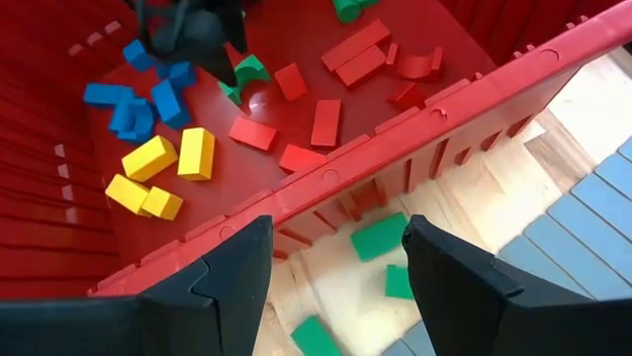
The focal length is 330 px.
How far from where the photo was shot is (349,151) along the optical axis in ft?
0.592

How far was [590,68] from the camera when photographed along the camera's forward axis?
36.0 cm

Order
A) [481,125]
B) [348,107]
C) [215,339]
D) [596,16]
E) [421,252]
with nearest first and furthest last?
[215,339]
[421,252]
[596,16]
[481,125]
[348,107]

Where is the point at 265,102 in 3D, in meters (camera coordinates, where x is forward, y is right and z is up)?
(0.442, -0.068, 0.102)

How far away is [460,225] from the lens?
344mm

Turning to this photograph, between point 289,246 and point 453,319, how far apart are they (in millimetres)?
254

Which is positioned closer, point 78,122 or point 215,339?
point 215,339

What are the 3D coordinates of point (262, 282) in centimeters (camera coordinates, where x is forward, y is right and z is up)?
(9.2, -1.5, -2.9)

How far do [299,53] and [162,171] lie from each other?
0.250 m

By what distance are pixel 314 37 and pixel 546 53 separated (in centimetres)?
33.7

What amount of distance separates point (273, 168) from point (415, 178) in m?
0.176

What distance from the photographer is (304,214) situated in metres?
0.189

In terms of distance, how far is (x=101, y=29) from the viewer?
1.537 feet

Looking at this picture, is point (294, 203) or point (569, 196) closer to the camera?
point (294, 203)

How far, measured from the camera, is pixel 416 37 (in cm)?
41.9

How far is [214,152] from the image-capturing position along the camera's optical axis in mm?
438

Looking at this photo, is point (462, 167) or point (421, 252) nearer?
point (421, 252)

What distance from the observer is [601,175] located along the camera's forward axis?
32.8cm

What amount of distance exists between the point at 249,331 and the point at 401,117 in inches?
5.48

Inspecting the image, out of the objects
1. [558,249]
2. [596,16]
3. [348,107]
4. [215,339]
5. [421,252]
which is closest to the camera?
[215,339]

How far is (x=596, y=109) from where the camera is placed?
34.6 cm

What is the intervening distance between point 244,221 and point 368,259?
0.198 metres

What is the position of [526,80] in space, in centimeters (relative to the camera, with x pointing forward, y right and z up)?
(17.0, 11.0, 5.1)
